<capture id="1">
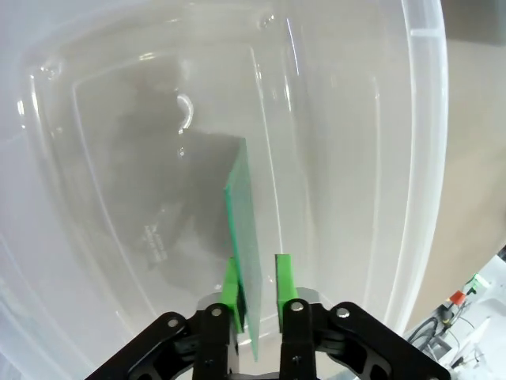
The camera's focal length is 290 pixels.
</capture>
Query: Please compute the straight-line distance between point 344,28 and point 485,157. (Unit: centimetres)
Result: 30.8
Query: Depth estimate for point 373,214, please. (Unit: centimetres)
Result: 25.7
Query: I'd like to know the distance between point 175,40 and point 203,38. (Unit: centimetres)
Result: 1.7
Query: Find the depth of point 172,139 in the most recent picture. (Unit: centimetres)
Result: 17.0
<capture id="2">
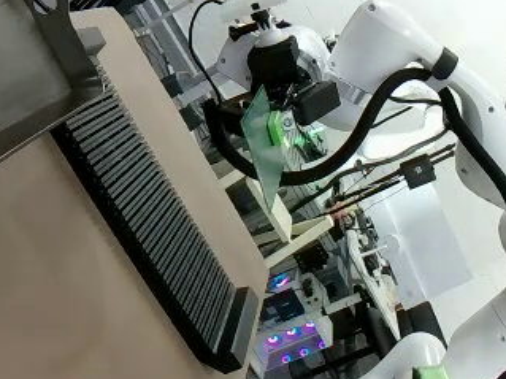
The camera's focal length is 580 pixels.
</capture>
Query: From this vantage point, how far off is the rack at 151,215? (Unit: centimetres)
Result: 73.5
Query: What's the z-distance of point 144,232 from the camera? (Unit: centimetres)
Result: 70.3
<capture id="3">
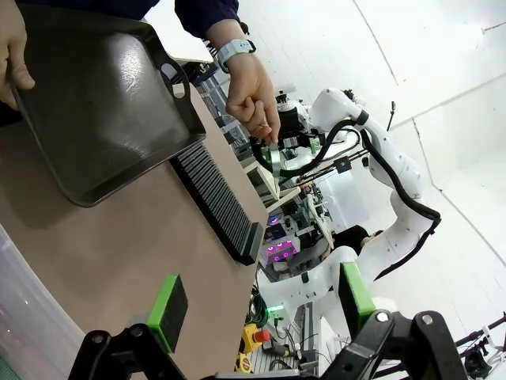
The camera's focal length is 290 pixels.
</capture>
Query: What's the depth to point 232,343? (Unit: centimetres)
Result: 56.0
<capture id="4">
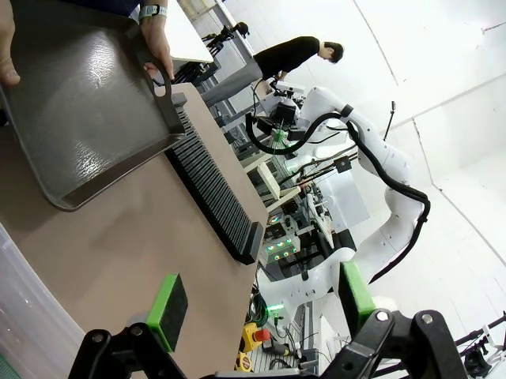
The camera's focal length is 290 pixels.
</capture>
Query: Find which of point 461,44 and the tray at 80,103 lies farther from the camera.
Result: point 461,44
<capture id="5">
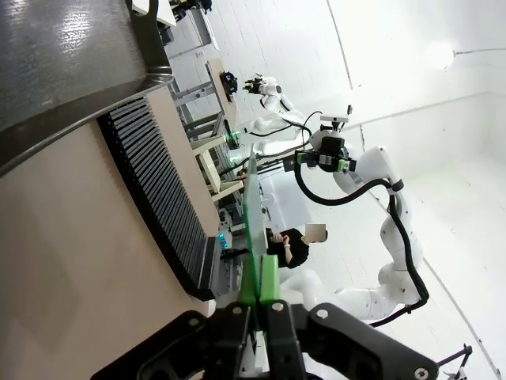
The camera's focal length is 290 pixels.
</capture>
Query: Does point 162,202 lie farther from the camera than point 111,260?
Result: yes
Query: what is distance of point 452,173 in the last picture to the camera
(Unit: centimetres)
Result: 441.7
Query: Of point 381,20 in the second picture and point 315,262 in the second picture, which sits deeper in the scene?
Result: point 315,262 in the second picture
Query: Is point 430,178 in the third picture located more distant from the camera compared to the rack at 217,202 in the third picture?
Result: yes
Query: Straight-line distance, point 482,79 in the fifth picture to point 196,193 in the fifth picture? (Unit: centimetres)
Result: 571.5
